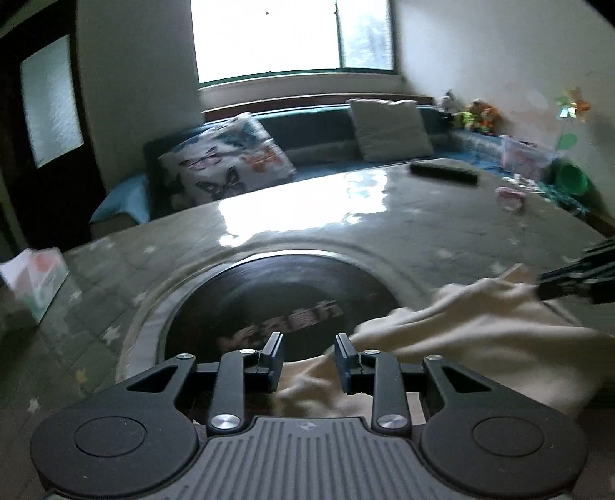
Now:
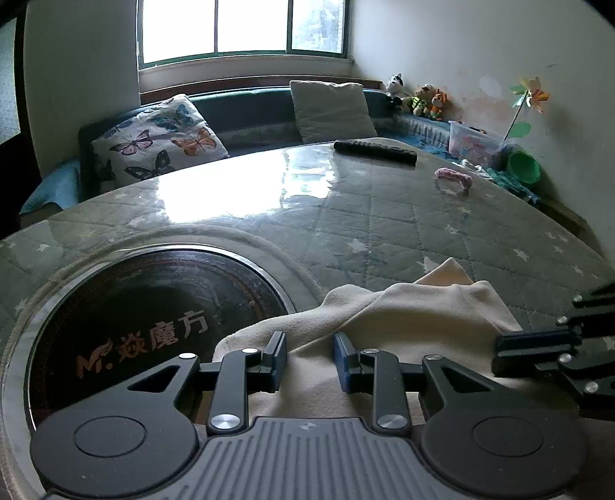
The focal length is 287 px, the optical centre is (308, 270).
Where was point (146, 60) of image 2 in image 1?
[202, 79]
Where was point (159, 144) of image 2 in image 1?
[228, 160]
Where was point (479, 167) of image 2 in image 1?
[530, 181]
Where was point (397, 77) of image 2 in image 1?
[448, 93]
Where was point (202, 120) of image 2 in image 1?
[268, 138]
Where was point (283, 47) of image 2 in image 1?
[336, 65]
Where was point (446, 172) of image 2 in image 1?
[504, 191]
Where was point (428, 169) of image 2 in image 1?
[487, 187]
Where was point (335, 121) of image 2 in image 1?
[393, 138]
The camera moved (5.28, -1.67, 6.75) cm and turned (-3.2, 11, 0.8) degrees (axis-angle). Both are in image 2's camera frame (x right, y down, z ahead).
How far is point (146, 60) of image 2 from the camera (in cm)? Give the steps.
Same point in image 1: (202, 79)
Lens distortion: too large to triangulate
Depth by eye ≈ 157.1 cm
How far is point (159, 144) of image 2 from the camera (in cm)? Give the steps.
Same point in image 1: (228, 160)
Lens distortion: too large to triangulate
Depth by eye ≈ 115.1 cm
